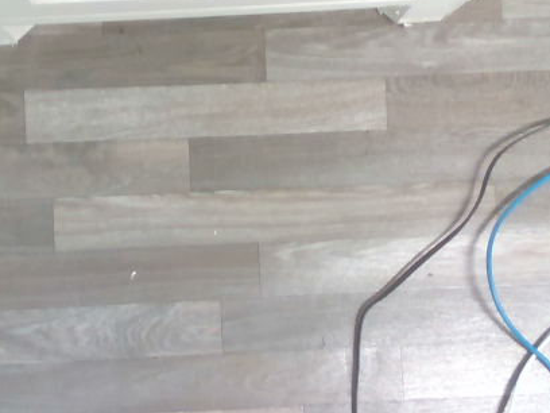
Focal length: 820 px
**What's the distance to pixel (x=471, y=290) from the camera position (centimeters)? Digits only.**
104.0

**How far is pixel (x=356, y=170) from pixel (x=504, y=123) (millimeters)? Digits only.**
205

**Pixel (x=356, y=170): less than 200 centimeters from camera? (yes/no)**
Yes

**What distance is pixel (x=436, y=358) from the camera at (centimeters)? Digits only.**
102.6

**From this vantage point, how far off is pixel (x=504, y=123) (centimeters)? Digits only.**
109.6

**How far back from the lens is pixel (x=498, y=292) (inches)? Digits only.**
41.3

